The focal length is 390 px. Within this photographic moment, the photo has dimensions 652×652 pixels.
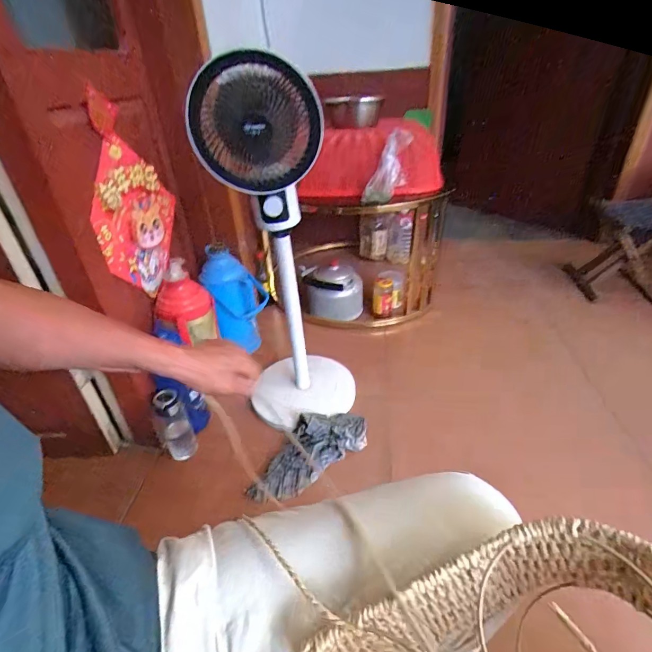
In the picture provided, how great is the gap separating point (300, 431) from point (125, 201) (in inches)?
27.81

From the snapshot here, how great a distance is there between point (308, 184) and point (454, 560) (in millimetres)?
1036

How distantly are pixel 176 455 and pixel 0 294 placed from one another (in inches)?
26.79

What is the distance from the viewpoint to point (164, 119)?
105.3cm

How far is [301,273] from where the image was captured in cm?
138.7

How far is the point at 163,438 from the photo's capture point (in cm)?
95.1

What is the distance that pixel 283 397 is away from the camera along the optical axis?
3.650 feet

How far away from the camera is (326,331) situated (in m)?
1.407

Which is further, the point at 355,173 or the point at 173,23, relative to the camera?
the point at 355,173

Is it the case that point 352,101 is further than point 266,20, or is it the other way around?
point 352,101

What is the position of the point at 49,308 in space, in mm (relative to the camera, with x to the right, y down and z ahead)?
(-300, -19, 418)

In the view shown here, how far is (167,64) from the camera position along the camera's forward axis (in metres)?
0.950

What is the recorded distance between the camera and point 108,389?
90.9 centimetres

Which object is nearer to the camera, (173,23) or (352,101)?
(173,23)

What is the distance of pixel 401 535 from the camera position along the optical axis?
325 mm

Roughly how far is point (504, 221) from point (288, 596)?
193.5cm

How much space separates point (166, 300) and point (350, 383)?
0.541m

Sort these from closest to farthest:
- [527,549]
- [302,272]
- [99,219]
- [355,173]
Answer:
[527,549]
[99,219]
[355,173]
[302,272]

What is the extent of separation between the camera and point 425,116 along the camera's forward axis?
147.4cm

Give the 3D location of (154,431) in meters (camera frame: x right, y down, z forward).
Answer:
(-0.417, 0.256, 0.939)

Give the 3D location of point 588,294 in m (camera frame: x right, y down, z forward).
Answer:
(1.080, -0.127, 1.586)

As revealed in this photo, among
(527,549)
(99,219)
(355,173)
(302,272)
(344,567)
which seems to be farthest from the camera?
(302,272)

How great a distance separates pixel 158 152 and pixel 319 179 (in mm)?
482
